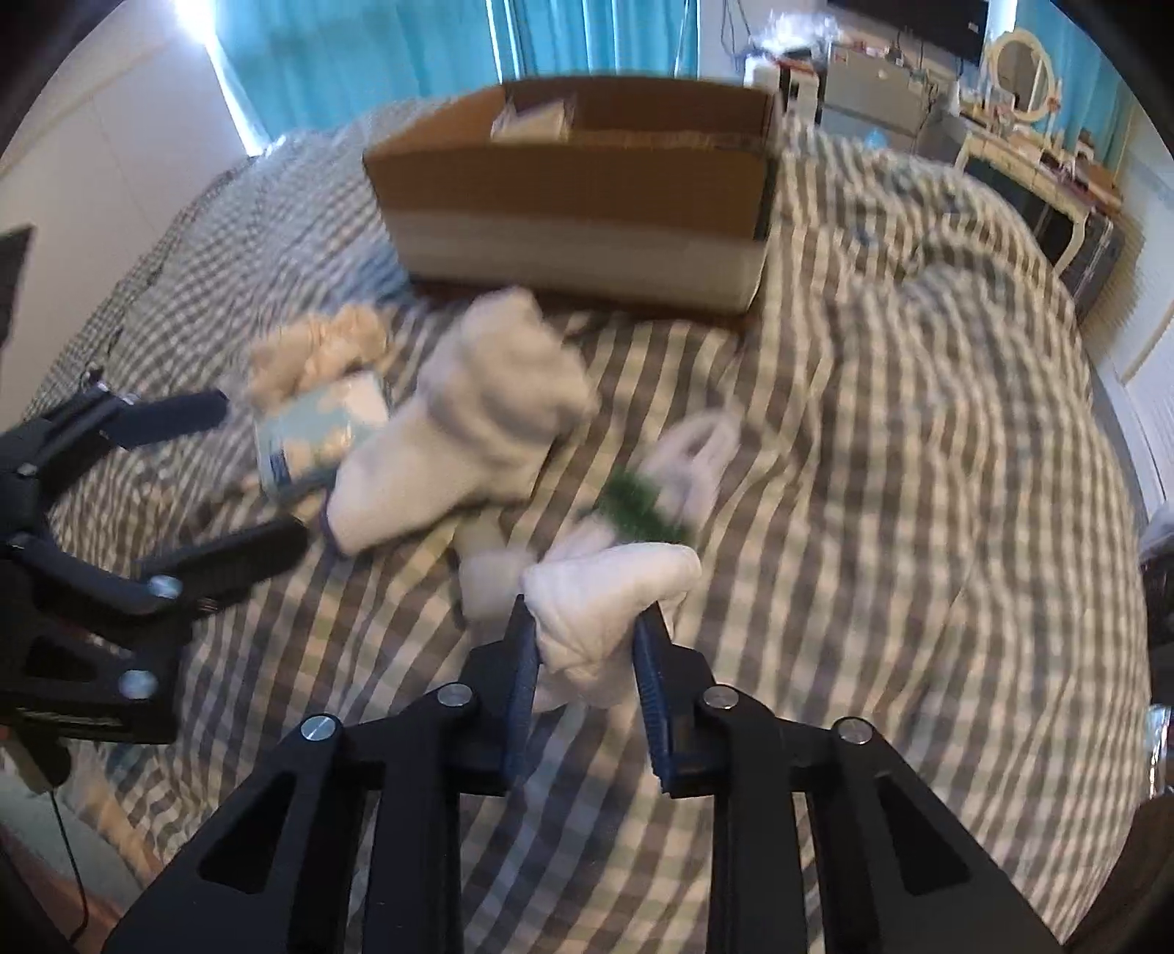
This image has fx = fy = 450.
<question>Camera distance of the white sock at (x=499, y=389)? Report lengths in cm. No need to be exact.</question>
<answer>I'd estimate 16 centimetres.</answer>
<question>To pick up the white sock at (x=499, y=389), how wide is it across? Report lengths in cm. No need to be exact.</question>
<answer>7 centimetres, roughly.</answer>
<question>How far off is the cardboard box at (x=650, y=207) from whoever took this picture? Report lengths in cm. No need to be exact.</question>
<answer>About 17 centimetres from the camera.</answer>
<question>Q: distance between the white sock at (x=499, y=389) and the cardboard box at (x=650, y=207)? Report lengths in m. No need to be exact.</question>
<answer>0.11 metres or so.</answer>
